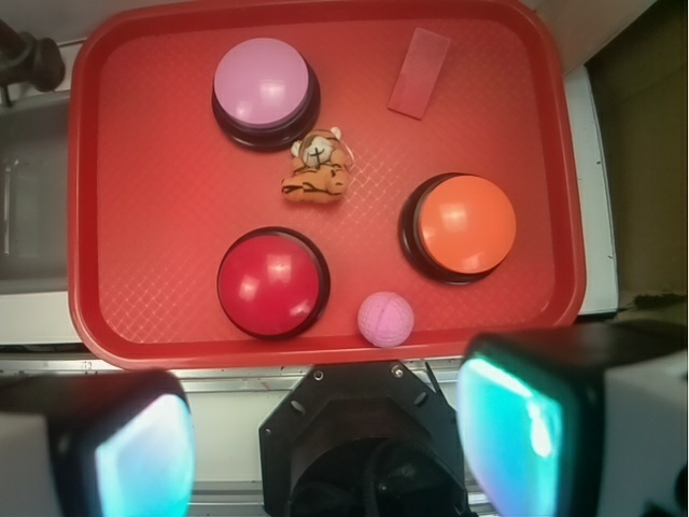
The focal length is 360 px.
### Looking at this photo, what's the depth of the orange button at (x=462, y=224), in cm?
I'd say 24.3 cm.

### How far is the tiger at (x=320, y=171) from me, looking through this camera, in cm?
It's roughly 25.2 cm from the lens.

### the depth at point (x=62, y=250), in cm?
Point (x=62, y=250) sits about 27.6 cm away.

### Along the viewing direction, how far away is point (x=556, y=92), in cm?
I'd estimate 27.7 cm.

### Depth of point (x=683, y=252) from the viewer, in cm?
It's roughly 24.0 cm from the lens.

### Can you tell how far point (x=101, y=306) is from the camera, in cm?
It's 27.0 cm away.

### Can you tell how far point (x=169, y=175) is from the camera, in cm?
That's 27.8 cm.

